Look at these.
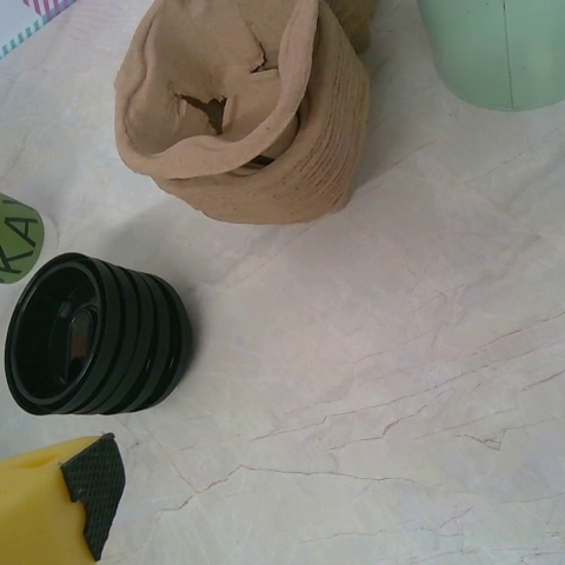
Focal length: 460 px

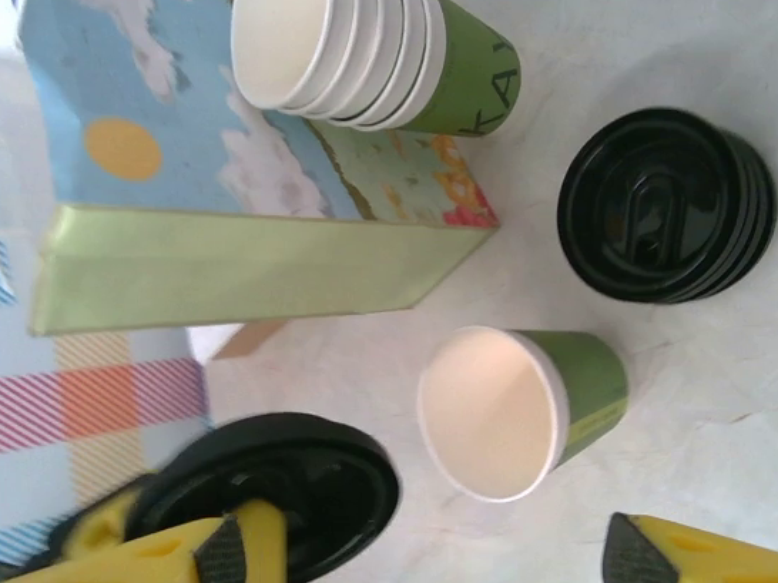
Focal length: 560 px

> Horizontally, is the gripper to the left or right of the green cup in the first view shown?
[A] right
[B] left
[A]
